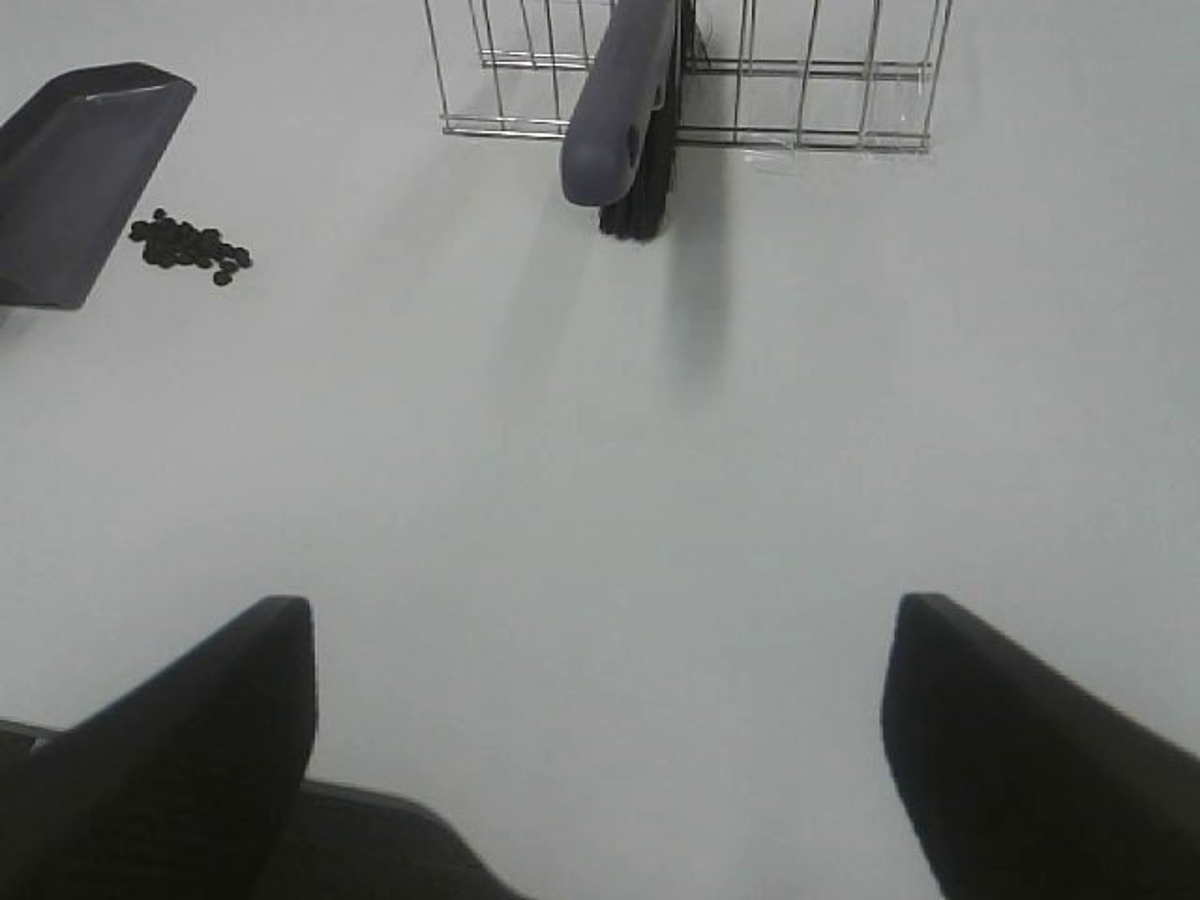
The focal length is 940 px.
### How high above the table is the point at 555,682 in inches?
Its height is 0.0 inches.

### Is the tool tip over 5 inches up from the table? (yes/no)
Yes

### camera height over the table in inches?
The camera is at 13.6 inches.

